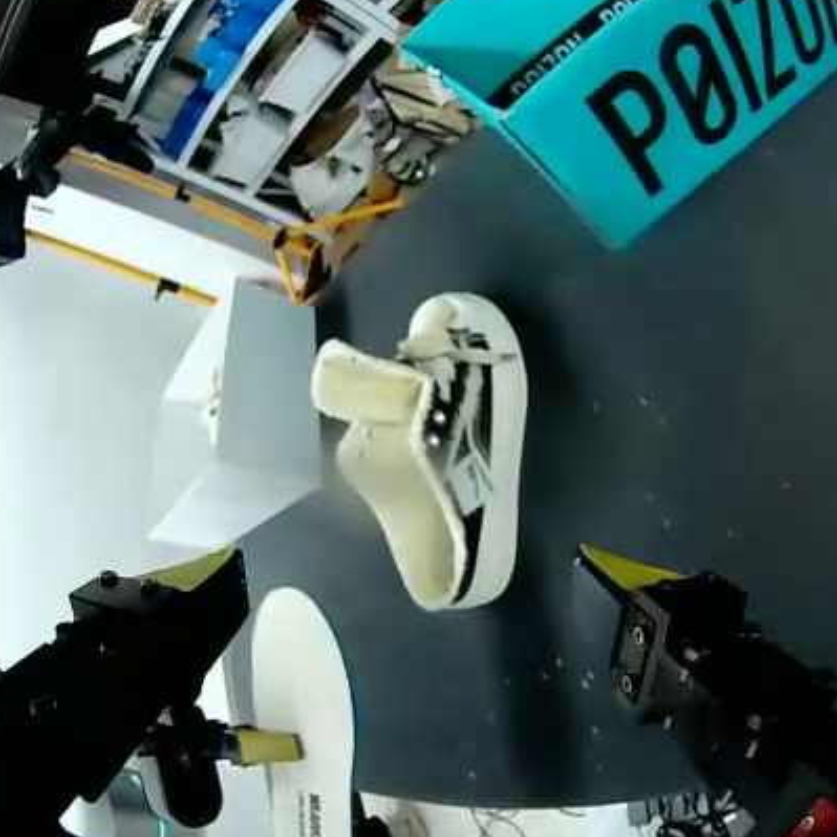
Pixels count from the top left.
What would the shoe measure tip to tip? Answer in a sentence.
In real life, the shoe is about 0.203 m long.
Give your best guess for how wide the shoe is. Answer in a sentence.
In reality, the shoe is 0.138 m wide.
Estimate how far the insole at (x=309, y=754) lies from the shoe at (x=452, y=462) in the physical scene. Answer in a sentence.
A straight line from the shoe to the insole would be 0.225 m long.
